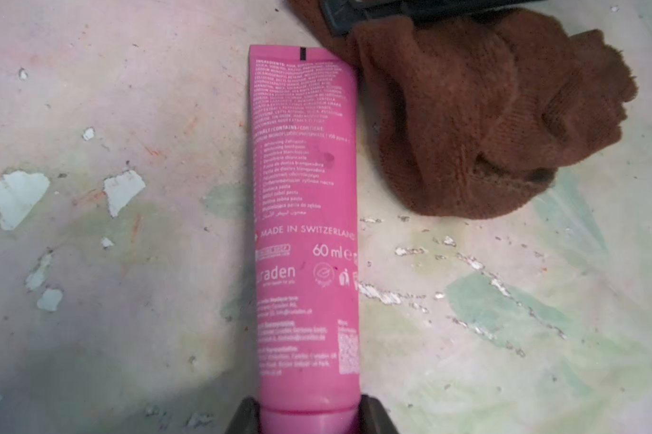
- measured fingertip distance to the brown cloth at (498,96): 10 cm
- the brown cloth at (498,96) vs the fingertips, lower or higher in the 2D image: higher
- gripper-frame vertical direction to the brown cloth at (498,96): up
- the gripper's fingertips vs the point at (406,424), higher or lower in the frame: higher
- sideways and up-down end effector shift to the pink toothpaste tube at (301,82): left by 0 cm, then up by 8 cm
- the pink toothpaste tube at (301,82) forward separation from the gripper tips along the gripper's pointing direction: 7 cm
